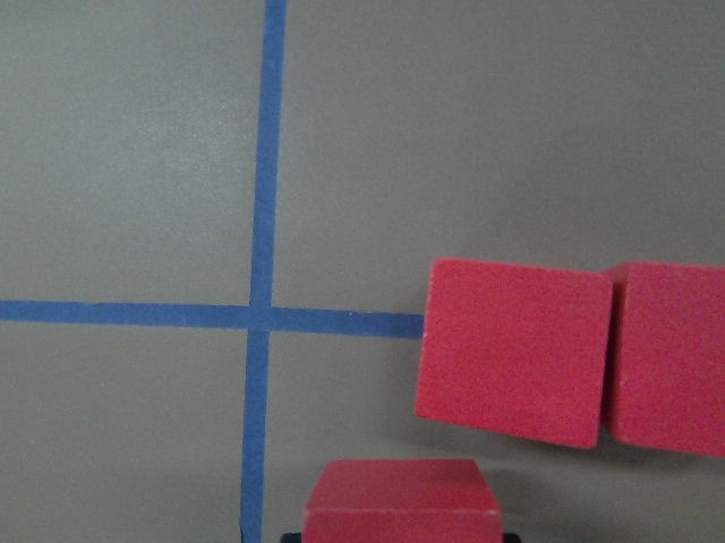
If the gripper were directly over the block at [514, 351] but should be over the small matte red cube at [665, 381], which way should it shift to correct the error, right or left?
Answer: right
Which direction, left or right in the image, do you nudge the block at [514, 351] to move it nearer the small matte red cube at [665, 381]?
Answer: right
